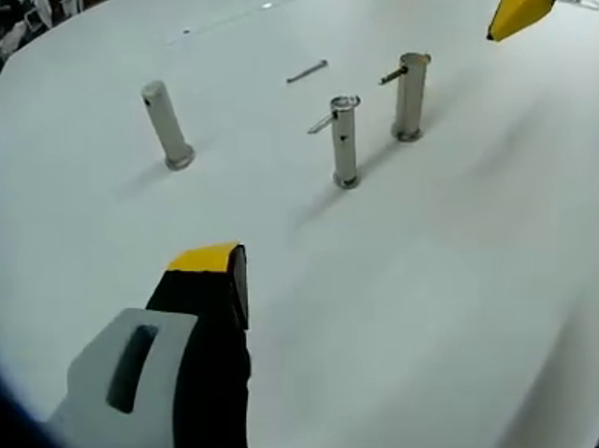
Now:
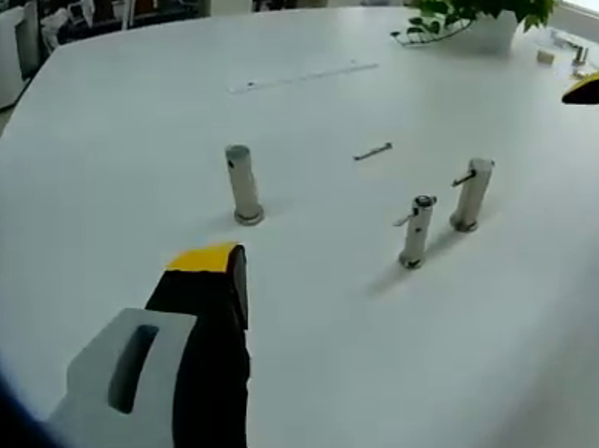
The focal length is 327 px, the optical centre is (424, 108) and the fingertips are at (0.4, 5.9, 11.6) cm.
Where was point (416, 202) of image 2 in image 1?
[334, 104]
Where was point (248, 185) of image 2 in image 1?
[171, 124]
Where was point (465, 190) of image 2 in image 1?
[401, 93]
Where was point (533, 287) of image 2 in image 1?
[490, 194]
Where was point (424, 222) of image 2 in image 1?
[348, 127]
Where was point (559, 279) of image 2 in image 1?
[520, 183]
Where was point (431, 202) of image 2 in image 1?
[353, 103]
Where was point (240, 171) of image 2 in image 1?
[160, 110]
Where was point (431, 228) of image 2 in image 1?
[362, 136]
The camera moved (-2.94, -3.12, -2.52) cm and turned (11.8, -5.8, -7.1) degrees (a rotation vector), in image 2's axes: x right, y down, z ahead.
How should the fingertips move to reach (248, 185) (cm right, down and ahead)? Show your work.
Match in image 1: (171, 124)
Lens distortion: too large to triangulate
Estimated depth ≈ 21.6 cm
Right of the camera ≈ -13.3 cm
Down from the camera ≈ 5.8 cm
From the fingertips = (right, down, depth) − fingertips = (-13.3, 5.8, 21.6) − (0.4, 5.9, 11.6) = (-13.7, -0.1, 10.0) cm
Between the fingers? no
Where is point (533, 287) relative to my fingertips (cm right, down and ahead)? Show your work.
Match in image 1: (490, 194)
Lens distortion: too large to triangulate
Estimated depth ≈ 21.8 cm
Right of the camera ≈ 8.5 cm
Down from the camera ≈ 14.0 cm
From the fingertips = (right, down, depth) − fingertips = (8.5, 14.0, 21.8) − (0.4, 5.9, 11.6) = (8.1, 8.1, 10.2) cm
Between the fingers? no
